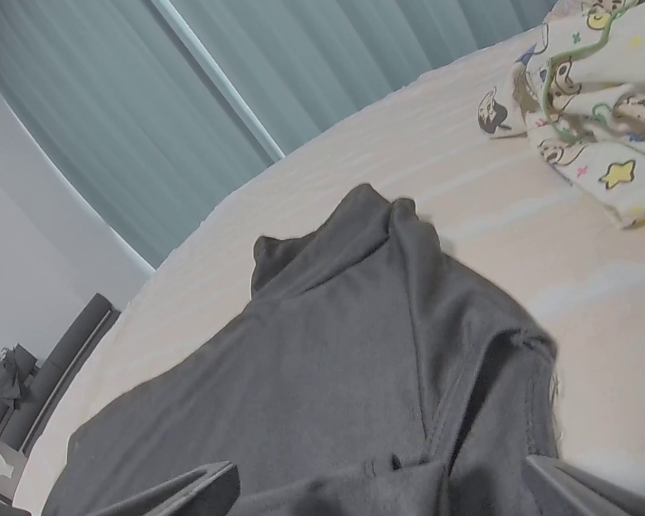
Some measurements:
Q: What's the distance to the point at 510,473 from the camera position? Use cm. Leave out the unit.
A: 7.4
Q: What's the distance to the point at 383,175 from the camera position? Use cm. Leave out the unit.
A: 37.1
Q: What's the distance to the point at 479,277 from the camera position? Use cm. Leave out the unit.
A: 14.3
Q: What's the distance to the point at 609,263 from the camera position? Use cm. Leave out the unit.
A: 10.6
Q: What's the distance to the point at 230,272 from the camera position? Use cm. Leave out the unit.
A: 46.1
